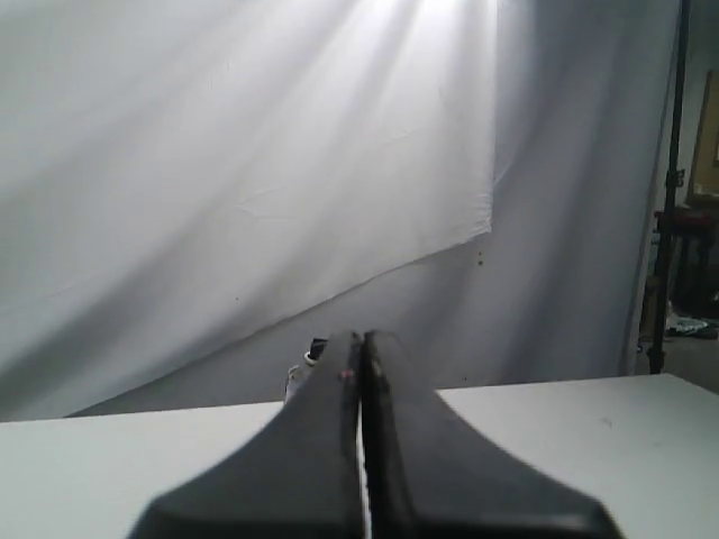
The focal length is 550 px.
the dark stand at pixel [672, 167] z-depth: 126.5cm
range to the spot at [184, 61]: 85.8cm
how much farther the spot at [243, 373] is than the spot at [73, 274]: 14.0cm
